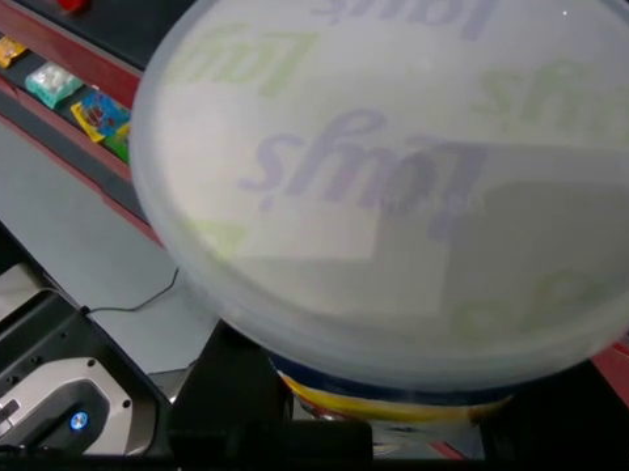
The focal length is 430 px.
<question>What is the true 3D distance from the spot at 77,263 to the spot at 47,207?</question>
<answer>about 27 cm</answer>
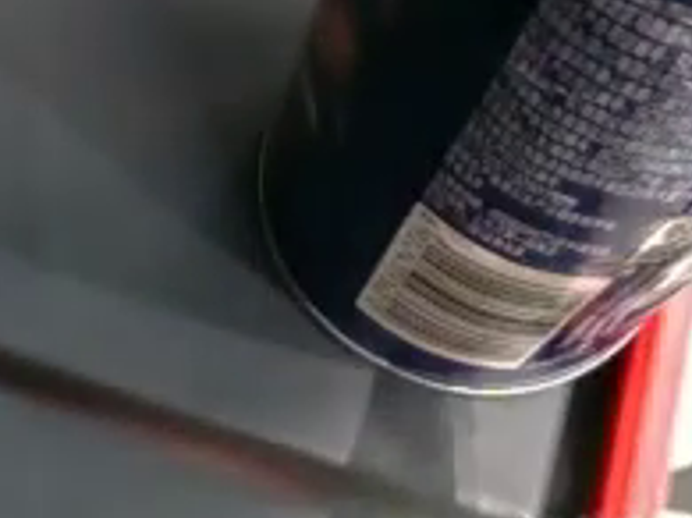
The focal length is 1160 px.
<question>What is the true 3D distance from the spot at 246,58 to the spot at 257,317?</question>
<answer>about 5 cm</answer>
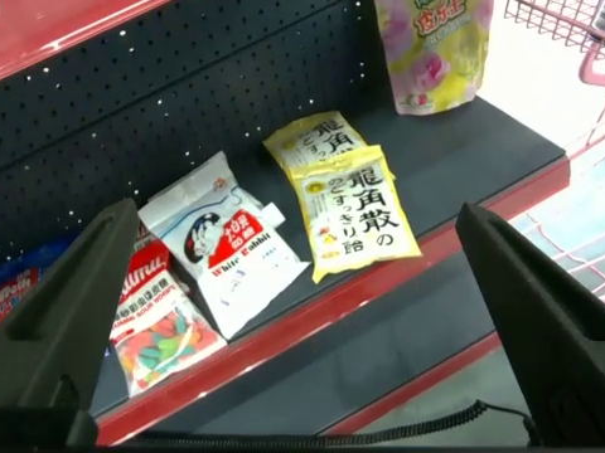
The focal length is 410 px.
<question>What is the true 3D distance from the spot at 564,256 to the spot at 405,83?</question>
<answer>about 65 cm</answer>
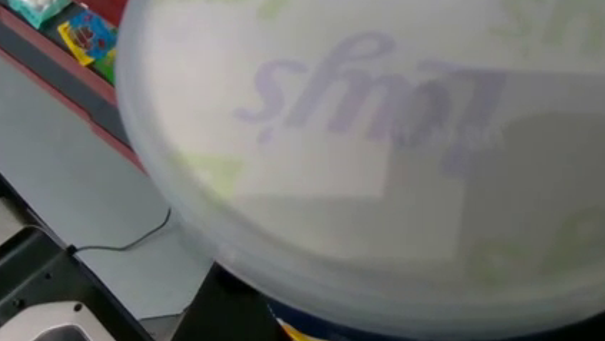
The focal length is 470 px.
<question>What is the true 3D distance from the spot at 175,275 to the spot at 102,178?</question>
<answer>about 40 cm</answer>
